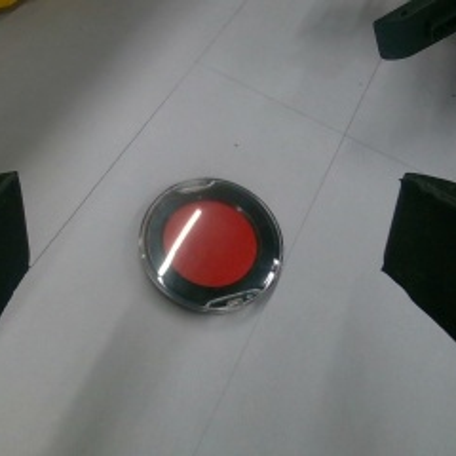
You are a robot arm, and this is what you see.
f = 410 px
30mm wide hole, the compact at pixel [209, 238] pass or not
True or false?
False.
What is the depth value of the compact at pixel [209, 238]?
18cm.
